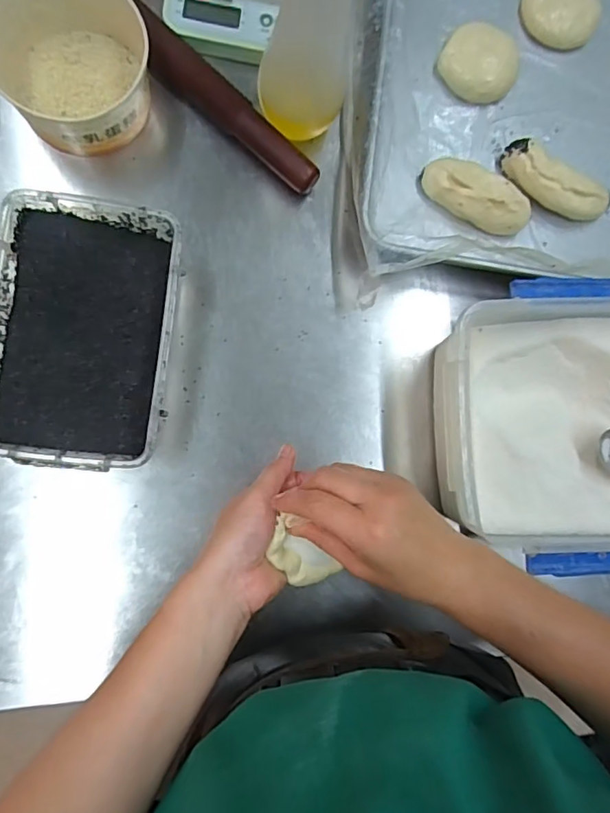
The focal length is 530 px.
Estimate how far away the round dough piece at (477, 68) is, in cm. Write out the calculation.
Edges: (435, 64), (518, 64)
Actual size ≈ 8.4 cm
Apparent size = 518 − 435 = 83 px
Depth = focal length × actual size / apparent size = 530 × 8.4 / 83 = 53.6 cm
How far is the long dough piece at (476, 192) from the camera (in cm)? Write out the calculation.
Edges: (425, 166), (527, 223)
Actual size ≈ 11.5 cm
Apparent size = √((527 − 425)² + (223 − 166)²) = 117 px
Depth = focal length × actual size / apparent size = 530 × 11.5 / 117 = 52.1 cm
